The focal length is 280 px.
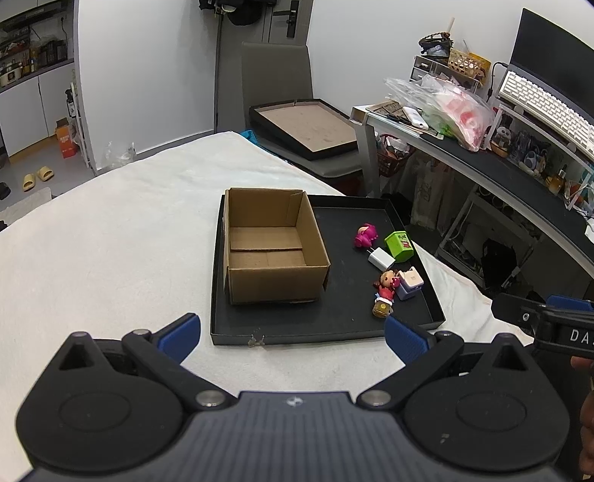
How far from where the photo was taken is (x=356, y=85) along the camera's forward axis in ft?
3.374

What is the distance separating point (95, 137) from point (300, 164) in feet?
4.177

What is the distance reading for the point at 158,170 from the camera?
0.715 meters

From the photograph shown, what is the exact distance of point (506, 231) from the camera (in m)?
0.830

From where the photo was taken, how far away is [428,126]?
1.903ft

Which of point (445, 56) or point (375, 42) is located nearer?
point (445, 56)

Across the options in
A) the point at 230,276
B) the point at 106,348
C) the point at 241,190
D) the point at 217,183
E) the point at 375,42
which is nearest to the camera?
the point at 106,348

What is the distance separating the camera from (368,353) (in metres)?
0.411

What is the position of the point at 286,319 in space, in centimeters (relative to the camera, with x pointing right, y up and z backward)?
(-1.6, -12.5, -43.7)

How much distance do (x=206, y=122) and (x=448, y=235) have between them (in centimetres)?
165.5

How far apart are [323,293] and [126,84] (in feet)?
5.151

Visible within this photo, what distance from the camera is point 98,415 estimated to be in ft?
0.138

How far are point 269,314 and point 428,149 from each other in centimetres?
47.3

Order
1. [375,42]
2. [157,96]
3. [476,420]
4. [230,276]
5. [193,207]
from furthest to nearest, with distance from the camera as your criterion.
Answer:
[157,96] → [375,42] → [193,207] → [230,276] → [476,420]

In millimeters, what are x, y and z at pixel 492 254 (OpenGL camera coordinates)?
(683, -44, -820)

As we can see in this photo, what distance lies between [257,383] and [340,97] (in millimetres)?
1147

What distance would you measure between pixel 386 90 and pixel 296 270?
0.907m

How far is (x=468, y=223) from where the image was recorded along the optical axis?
0.939 metres

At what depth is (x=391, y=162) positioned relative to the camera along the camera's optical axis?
2.736 ft

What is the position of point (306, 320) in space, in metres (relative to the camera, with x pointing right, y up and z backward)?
(0.016, -0.128, -0.442)

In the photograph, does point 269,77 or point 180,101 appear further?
point 180,101

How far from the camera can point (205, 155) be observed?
0.793 meters
